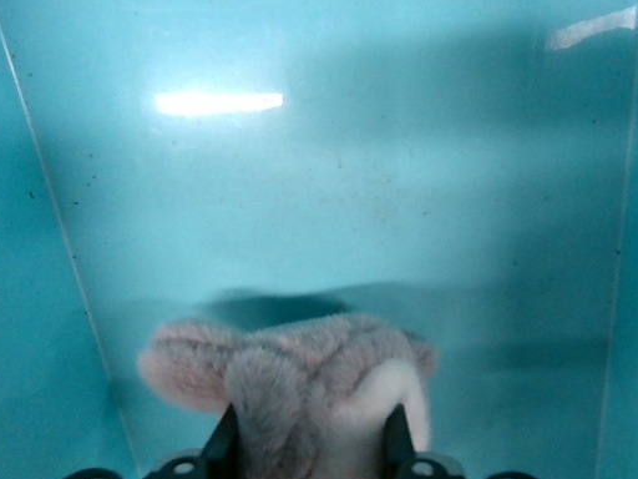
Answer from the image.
deeper object, pixel (x=442, y=324) vs the pinkish-grey plush toy located at (x=304, y=389) ... pixel (x=442, y=324)
the pinkish-grey plush toy located at (x=304, y=389) / pixel (x=214, y=215) distance (cm) ... 8.2
estimated depth of pixel (x=116, y=321) (cm) ... 20.8
pixel (x=236, y=422) or pixel (x=81, y=399) in front ... pixel (x=236, y=422)
distance from camera to pixel (x=203, y=26) (cm) ... 17.0
pixel (x=288, y=218) camera depth (cm) ... 18.6
